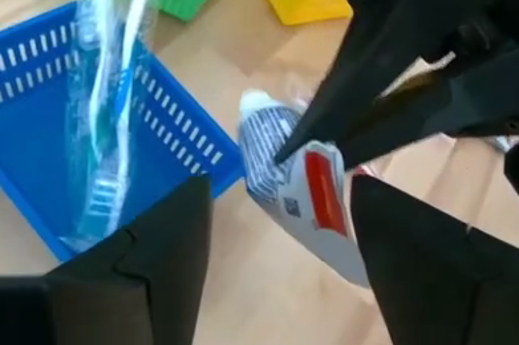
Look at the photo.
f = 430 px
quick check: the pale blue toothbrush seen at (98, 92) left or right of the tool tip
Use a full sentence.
To bring the tool in line with the pale blue toothbrush seen at (98, 92), nudge it left.

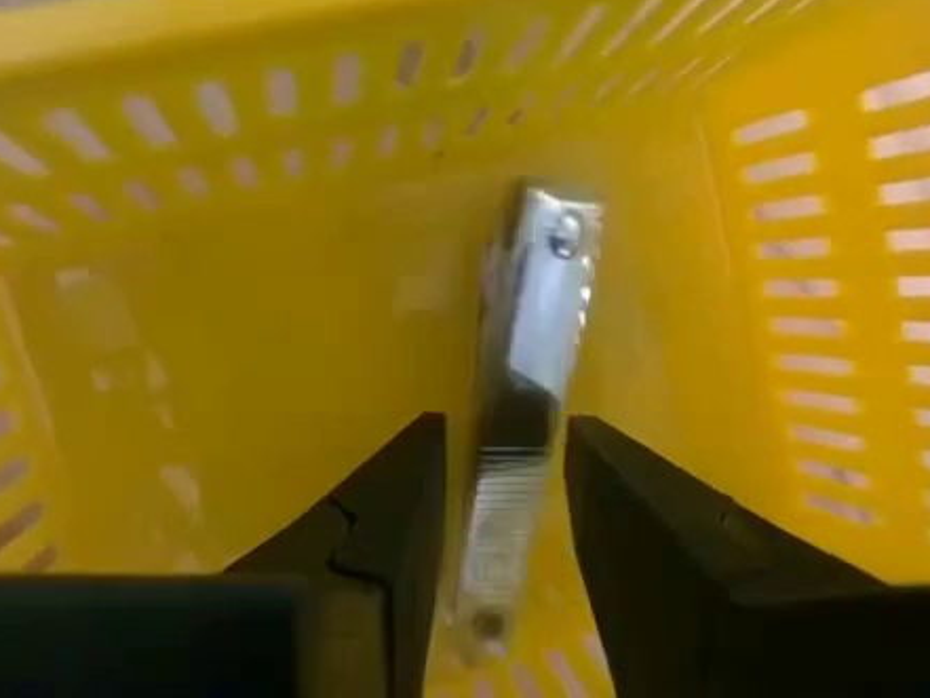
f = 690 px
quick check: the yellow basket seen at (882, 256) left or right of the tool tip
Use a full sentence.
To bring the tool in line with the yellow basket, nudge it right.

